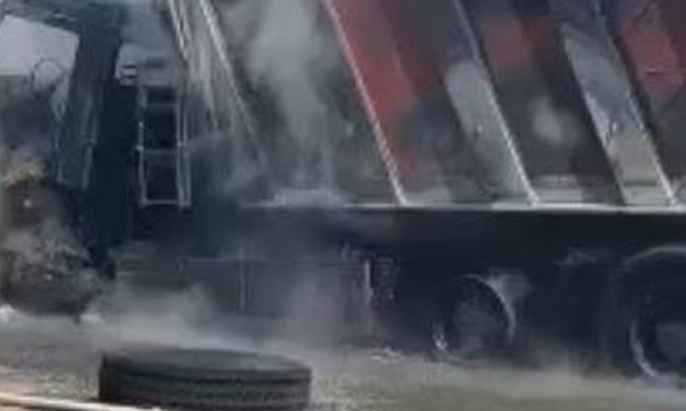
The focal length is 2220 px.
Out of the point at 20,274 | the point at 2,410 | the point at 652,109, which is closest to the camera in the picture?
the point at 2,410

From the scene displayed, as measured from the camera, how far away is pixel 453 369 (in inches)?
517

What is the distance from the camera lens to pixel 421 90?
521 inches

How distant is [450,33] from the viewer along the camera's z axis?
515 inches

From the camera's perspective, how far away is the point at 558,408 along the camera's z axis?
1152 centimetres

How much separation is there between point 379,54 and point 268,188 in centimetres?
114

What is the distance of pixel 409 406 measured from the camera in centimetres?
1137

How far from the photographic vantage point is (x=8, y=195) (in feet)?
49.2

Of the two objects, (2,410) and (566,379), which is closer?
(2,410)

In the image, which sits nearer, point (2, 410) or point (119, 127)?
point (2, 410)

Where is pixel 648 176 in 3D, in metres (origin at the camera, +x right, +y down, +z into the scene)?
(1.71, -0.16, 12.42)

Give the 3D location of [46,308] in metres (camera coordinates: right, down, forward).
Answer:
(-2.01, 0.70, 15.09)

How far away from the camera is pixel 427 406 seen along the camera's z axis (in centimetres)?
1141

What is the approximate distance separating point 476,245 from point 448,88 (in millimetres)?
943

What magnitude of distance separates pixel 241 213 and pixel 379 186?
1.06 m

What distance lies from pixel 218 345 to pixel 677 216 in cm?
339

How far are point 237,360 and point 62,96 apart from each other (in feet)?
15.1

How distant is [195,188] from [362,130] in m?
1.29

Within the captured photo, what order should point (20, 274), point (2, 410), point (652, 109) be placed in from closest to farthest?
1. point (2, 410)
2. point (652, 109)
3. point (20, 274)

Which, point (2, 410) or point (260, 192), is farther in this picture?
point (260, 192)

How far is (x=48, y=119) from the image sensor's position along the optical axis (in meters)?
14.9

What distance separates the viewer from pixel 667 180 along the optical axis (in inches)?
487

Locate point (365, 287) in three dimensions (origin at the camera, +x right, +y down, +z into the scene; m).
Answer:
(0.14, 0.50, 13.59)
